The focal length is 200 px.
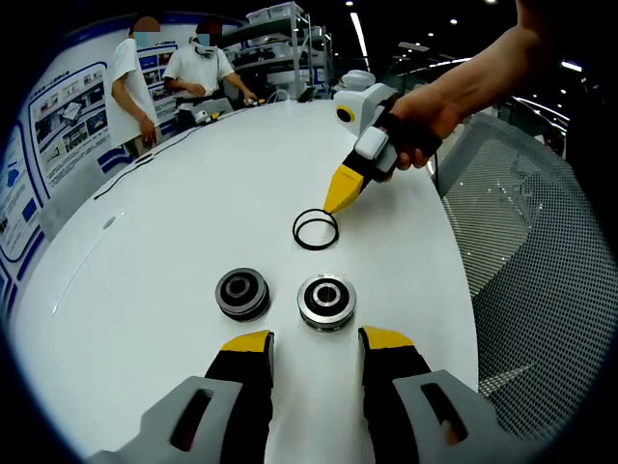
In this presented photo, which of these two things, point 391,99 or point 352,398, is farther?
point 391,99

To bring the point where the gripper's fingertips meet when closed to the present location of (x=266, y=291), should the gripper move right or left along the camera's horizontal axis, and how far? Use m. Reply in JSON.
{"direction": "left", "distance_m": 0.038}

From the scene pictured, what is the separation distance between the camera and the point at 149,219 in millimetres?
259

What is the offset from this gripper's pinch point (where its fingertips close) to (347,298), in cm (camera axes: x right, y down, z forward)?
(2.1, -1.6, 2.0)

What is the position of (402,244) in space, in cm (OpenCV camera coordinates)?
(9.1, 0.8, 19.4)

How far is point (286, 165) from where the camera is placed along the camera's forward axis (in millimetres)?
343

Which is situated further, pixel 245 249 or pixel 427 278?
pixel 245 249

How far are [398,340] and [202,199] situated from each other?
31.1cm

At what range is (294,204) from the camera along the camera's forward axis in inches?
9.93

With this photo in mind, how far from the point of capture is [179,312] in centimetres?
14.6

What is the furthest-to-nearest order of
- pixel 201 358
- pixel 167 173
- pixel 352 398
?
pixel 167 173
pixel 201 358
pixel 352 398

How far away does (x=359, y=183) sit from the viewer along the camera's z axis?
183mm

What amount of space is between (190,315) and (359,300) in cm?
14.4

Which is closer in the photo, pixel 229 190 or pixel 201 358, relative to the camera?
pixel 201 358

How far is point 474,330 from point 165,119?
2.727m

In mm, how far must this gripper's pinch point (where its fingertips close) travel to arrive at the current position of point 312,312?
16

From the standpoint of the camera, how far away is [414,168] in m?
0.324

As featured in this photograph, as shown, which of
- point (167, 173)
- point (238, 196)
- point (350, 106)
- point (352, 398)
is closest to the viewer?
point (352, 398)

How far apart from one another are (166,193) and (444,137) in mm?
468

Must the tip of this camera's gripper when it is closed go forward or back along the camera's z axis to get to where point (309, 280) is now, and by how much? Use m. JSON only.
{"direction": "forward", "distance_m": 0.033}

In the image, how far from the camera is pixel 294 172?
1.050 feet

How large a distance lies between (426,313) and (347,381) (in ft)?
0.266

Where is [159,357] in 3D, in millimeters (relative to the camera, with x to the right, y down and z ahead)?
(-128, 101, 112)

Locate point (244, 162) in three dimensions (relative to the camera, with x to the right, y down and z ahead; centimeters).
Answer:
(-13.4, -14.6, 37.3)

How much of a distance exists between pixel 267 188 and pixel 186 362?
0.245 metres

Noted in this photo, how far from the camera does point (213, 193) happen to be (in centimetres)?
29.1

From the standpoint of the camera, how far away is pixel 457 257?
0.174 m
